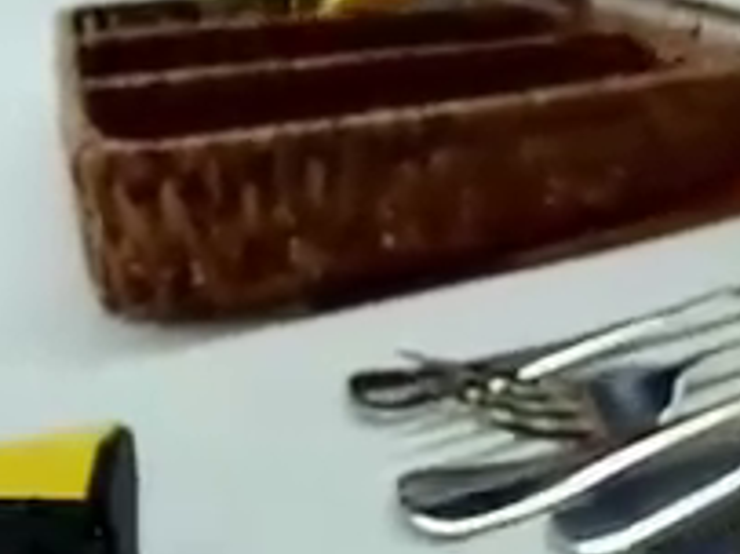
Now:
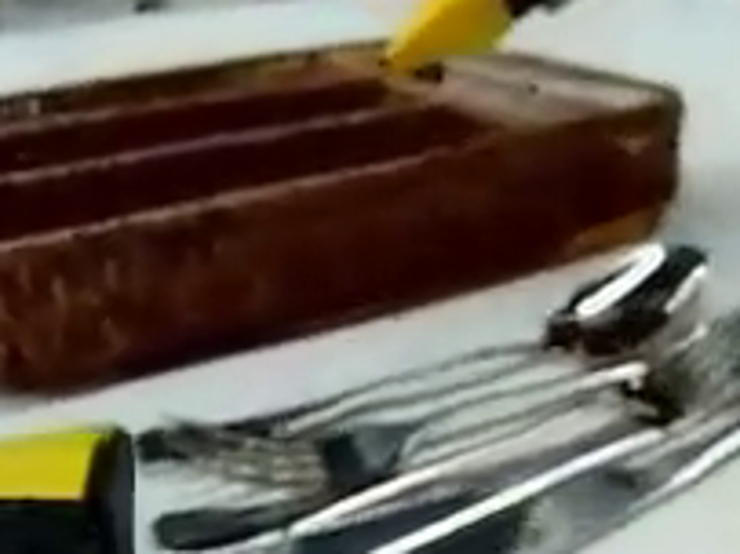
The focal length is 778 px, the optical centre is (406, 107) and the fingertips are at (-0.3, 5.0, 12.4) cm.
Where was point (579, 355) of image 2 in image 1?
out of view
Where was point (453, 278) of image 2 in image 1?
[661, 215]
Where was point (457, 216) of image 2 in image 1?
[675, 146]
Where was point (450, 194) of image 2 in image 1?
[668, 122]
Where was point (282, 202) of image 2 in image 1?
[508, 114]
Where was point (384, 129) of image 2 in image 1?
[572, 52]
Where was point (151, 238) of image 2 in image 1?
[365, 143]
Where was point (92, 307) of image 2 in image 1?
[285, 224]
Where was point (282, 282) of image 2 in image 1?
[494, 206]
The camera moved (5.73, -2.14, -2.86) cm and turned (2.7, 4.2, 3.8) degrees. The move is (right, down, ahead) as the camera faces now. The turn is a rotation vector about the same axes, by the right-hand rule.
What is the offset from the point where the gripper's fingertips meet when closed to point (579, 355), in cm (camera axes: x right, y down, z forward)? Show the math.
Match in image 1: out of view, so can't triangulate
Depth ≈ 24.7 cm
Right of the camera ≈ 5.8 cm
Down from the camera ≈ 8.3 cm
From the fingertips = (right, down, depth) - fingertips = (5.8, 8.3, 24.7) - (-0.3, 5.0, 12.4) = (6.1, 3.3, 12.3) cm
Between the fingers? no
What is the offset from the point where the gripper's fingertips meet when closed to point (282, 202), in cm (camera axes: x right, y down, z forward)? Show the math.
Match in image 1: (508, 114)
Lens distortion: small
Corrected for the turn = (508, 114) rotated by (-2.7, -4.2, -3.8) degrees = (452, 146)
Parallax in x = 452 - 282 = 170 px
Pixels from centre = 452 - 406 = 46 px
Depth = (focal length * move right - pixels from centre * move ahead) / parallax = (778 * 5.73 - 46 * (-2.86)) / 170 = (4457.94 - (-131.56)) / 170 = 4589.5 / 170 = 27.0 cm
Right of the camera = (x - centre x) * depth / focal length = (282 - 406) * 27.0 / 778 = -4.3 cm
Down from the camera = (y - centre y) * depth / focal length = (202 - 107) * 27.0 / 778 = 3.3 cm
From the fingertips = (right, down, depth) - fingertips = (-4.3, 3.3, 27.0) - (-0.3, 5.0, 12.4) = (-4.0, -1.7, 14.6) cm
Between the fingers? no
